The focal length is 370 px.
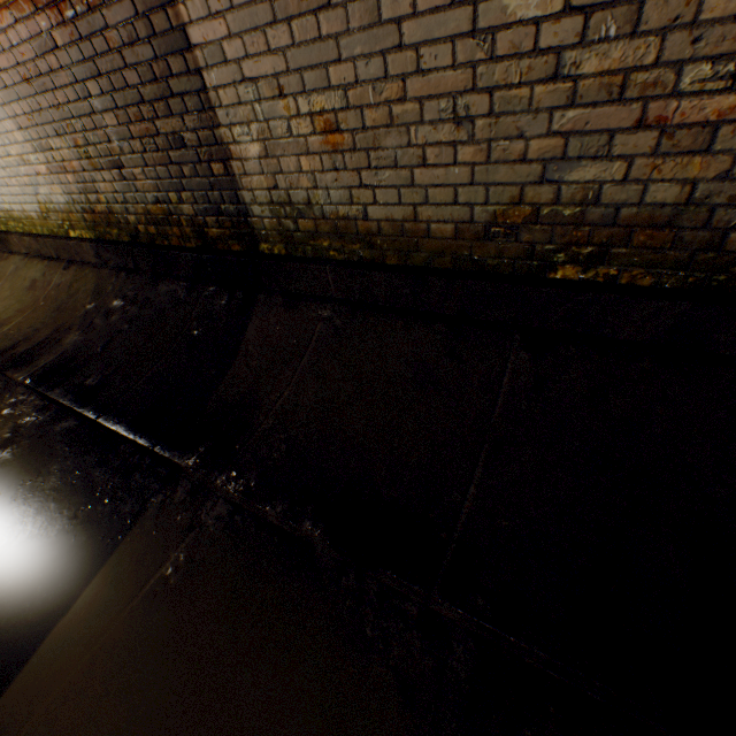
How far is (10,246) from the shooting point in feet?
16.5

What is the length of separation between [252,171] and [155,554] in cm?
230

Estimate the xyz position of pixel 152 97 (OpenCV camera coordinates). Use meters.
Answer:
(-1.39, -1.75, 2.38)

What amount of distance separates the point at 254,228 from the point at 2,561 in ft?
8.10

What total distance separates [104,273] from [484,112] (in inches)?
157

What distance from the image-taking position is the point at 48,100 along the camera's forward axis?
2885mm

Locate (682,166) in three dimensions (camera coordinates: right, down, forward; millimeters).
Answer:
(1187, -762, 1389)

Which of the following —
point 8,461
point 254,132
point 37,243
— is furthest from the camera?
point 37,243

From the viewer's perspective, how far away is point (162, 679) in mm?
1468

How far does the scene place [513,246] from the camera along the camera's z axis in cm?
188

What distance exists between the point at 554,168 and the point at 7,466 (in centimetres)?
377

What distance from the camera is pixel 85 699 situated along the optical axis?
57.4 inches

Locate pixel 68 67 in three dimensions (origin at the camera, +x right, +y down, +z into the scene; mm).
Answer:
(-2081, -2089, 2557)

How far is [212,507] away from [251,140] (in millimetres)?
2163

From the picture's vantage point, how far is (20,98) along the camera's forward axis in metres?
3.04

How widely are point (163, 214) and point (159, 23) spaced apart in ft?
4.50

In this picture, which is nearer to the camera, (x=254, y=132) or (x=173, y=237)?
(x=254, y=132)

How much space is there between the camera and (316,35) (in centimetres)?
169

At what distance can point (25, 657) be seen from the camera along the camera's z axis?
161cm

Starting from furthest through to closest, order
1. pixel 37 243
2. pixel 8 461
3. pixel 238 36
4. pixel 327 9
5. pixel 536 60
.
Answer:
pixel 37 243 → pixel 8 461 → pixel 238 36 → pixel 327 9 → pixel 536 60

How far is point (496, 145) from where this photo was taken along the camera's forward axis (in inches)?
64.4

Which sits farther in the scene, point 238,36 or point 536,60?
point 238,36

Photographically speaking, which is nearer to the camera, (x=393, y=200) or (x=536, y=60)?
(x=536, y=60)
